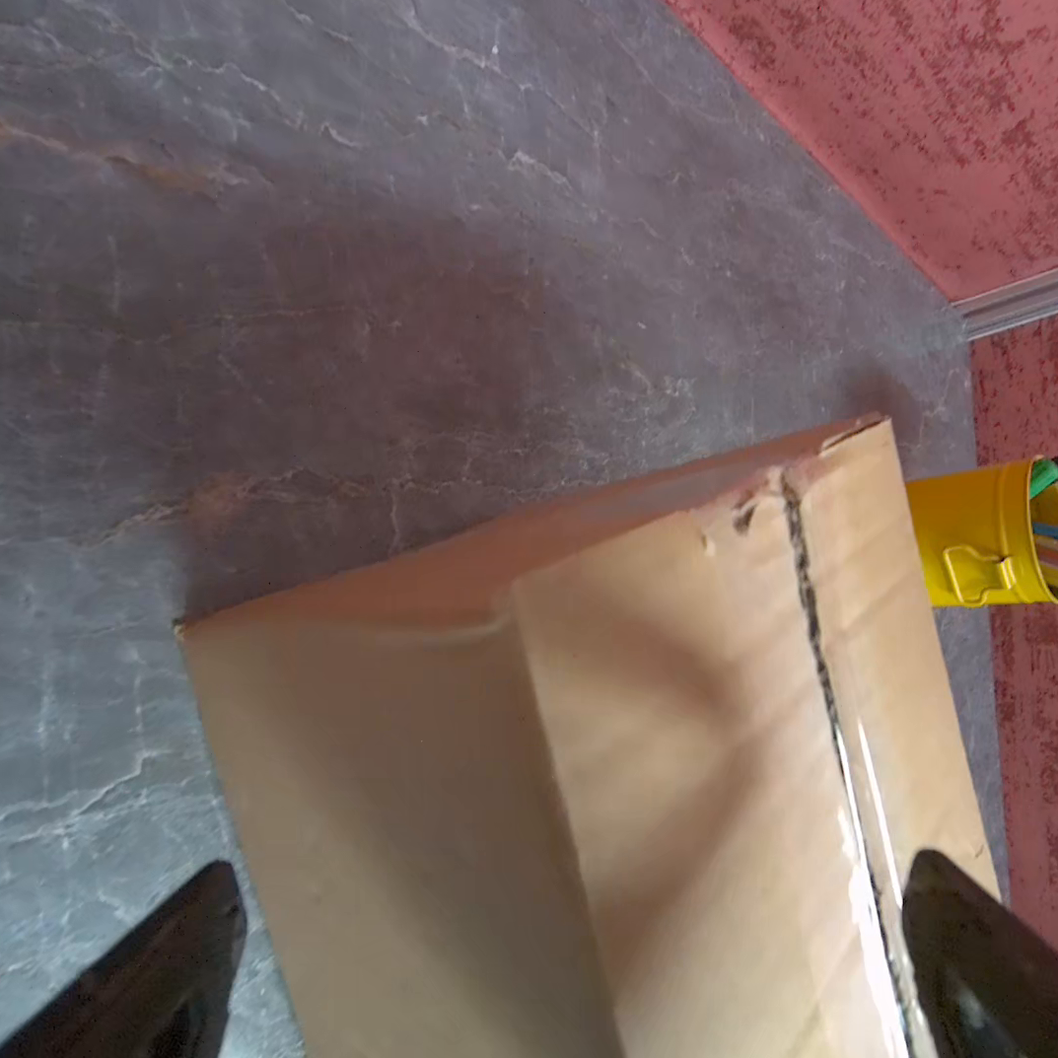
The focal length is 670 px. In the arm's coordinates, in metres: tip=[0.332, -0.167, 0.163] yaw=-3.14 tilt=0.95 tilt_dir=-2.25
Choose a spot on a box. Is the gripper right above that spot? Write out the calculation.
Box: at (591, 757)
Spot straight below the gripper: (567, 898)
Gap right in the picture ≈ -0.005 m (measured parallel to the ground, though from here the point appears right of the landing spot)
Gap up in the picture ≈ 0.019 m
Picture right, in the arm's axes = (cos(yaw), sin(yaw)) = (cos(-3.14), sin(-3.14)) = (-1.000, -0.002)
Picture up, in the arm's axes = (-sin(yaw), cos(yaw)) = (0.002, -1.000)
Move = gap right × picture right + gap up × picture up = -0.005 × (-1.000, -0.002) + 0.019 × (0.002, -1.000) = (0.005, -0.019) m
Goal = tip + move = (0.332, -0.167) + (0.005, -0.019) = (0.337, -0.186) m
Length of the move = √(0.005² + (-0.019)²) = 0.01965 m
Lined up (within 0.02 m)? 0.01965 < 0.02, so yes
